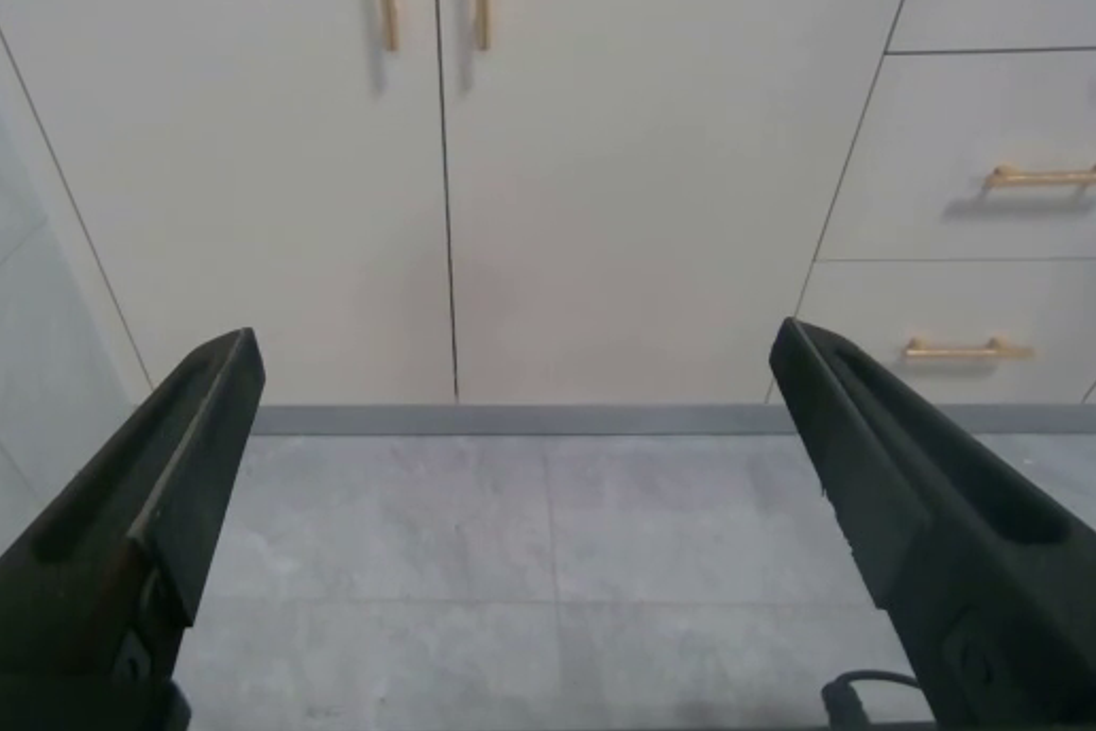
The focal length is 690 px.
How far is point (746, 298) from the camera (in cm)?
80.9
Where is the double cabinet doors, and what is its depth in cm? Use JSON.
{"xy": [430, 158], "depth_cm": 69.8}
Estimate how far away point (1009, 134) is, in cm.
68.3
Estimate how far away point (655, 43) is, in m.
0.62
